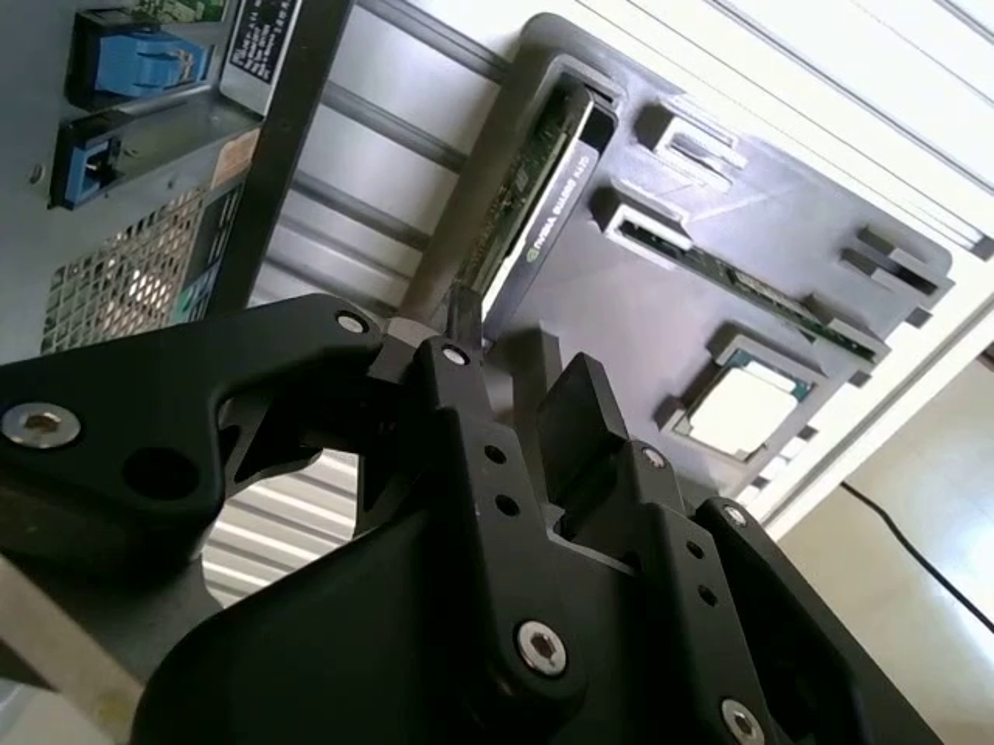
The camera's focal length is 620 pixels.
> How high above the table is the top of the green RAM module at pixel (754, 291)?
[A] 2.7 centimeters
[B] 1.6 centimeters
A
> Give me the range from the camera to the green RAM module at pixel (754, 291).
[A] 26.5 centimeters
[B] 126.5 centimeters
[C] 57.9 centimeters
A
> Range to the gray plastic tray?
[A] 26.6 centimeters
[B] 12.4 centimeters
A
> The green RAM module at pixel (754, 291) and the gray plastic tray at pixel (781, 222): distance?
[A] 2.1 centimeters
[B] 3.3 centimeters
B
